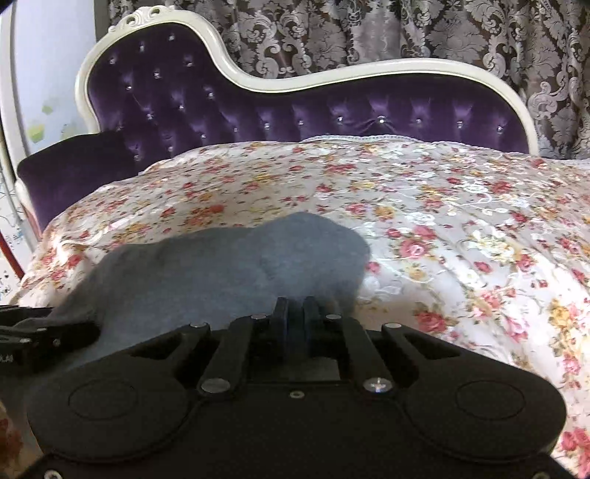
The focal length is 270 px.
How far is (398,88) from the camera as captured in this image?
50.8cm

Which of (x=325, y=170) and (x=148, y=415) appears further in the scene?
(x=325, y=170)

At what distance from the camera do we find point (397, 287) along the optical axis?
187 millimetres

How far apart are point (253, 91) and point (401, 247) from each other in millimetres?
612

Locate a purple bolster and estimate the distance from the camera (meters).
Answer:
(73, 166), 0.526 meters

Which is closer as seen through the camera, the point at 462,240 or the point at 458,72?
the point at 462,240

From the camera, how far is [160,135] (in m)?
0.687

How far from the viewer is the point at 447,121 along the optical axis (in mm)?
494

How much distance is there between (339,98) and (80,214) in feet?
2.062

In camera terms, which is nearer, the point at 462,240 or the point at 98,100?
the point at 462,240

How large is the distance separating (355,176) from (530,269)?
0.273 meters

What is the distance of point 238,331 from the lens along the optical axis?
0.280 ft

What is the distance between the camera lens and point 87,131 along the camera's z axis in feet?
1.983

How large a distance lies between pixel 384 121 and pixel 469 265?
0.459 metres

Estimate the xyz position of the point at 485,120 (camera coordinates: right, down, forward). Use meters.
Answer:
(0.411, -0.269, 0.459)

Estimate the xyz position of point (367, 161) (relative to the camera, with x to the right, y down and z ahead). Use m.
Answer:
(0.117, -0.138, 0.446)

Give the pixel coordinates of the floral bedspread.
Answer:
(460,228)

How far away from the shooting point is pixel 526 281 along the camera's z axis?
6.56 inches

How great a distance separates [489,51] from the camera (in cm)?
39.1
